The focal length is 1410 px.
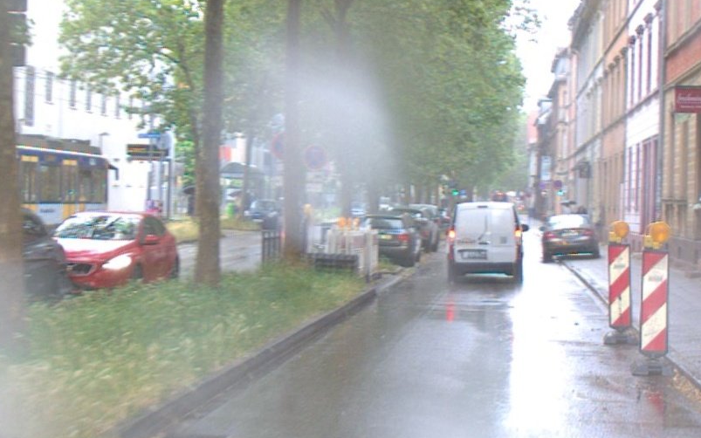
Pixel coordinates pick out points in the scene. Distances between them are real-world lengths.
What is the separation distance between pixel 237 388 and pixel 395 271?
22.4 meters

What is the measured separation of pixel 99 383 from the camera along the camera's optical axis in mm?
9955

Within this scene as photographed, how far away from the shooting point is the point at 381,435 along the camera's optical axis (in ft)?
32.7

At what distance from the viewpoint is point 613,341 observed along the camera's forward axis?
18413 mm

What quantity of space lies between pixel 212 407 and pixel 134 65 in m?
42.7

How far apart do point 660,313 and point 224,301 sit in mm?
5186

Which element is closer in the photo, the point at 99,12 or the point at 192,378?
the point at 192,378

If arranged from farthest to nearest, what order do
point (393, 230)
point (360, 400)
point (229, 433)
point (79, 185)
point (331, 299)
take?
point (79, 185) → point (393, 230) → point (331, 299) → point (360, 400) → point (229, 433)

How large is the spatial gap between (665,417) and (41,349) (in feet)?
22.7

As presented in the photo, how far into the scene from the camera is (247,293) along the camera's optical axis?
19.3 meters

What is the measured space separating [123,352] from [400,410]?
2.32 metres

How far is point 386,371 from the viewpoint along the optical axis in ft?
46.7

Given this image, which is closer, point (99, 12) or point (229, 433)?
point (229, 433)

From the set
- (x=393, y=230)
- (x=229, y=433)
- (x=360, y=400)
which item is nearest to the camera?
(x=229, y=433)

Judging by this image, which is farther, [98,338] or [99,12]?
[99,12]

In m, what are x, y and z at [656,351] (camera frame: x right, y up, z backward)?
(3.22, -1.33, -14.91)

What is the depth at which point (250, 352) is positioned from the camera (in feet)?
47.4

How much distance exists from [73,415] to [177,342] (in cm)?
343

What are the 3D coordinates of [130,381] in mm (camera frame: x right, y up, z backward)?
(-1600, -1127, -10233)

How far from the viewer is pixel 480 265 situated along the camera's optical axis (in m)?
31.8

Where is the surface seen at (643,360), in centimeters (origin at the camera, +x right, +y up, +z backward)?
(311, -143, -1500)

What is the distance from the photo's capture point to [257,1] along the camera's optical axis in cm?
3828

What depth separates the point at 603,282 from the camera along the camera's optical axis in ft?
60.5
